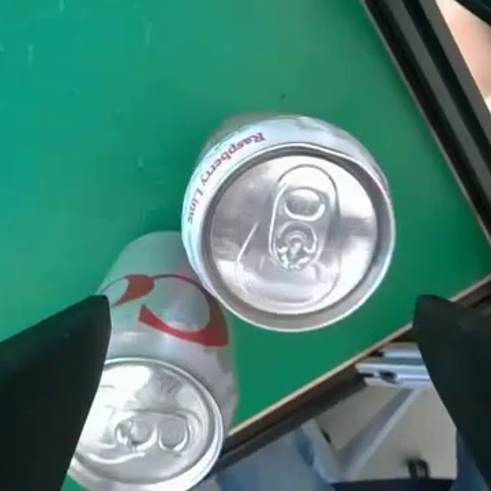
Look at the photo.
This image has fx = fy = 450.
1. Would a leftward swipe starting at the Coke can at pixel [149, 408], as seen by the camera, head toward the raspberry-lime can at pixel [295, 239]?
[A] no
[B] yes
A
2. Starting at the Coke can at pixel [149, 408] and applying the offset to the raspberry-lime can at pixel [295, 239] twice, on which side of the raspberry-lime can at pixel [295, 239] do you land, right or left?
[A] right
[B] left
A
